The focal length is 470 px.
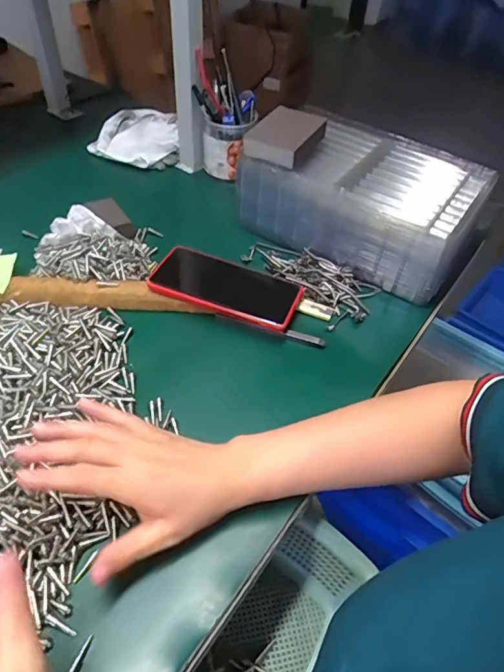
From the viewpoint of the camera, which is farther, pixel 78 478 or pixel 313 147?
pixel 313 147

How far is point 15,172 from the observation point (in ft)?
2.249

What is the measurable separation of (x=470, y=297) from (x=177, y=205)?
1080mm

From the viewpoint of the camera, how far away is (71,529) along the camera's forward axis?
1.187 feet

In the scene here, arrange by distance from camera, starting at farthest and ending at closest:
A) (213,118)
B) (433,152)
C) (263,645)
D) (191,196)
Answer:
(191,196)
(213,118)
(433,152)
(263,645)

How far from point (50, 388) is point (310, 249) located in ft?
1.126

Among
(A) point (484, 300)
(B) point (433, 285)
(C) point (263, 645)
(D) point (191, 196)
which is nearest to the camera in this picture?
(C) point (263, 645)

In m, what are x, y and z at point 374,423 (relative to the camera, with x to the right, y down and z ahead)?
(0.098, 0.070, 0.378)

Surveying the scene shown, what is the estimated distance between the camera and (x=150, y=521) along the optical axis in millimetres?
337

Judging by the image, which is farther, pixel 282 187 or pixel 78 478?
pixel 282 187

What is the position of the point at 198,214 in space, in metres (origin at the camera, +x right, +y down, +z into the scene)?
(-0.080, -0.181, 0.706)

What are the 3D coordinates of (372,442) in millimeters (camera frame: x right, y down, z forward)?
(95, 84, 375)

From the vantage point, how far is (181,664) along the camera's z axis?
0.311 m

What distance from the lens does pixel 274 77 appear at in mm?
1982

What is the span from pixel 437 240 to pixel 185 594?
16.05 inches

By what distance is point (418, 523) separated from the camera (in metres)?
0.895

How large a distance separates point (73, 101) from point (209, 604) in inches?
33.42

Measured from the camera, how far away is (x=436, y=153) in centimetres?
58.7

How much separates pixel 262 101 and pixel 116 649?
2.214 meters

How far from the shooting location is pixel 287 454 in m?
0.369

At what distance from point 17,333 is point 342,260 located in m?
0.374

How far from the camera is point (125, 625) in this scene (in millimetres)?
324

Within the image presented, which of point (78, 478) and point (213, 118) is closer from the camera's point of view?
point (78, 478)
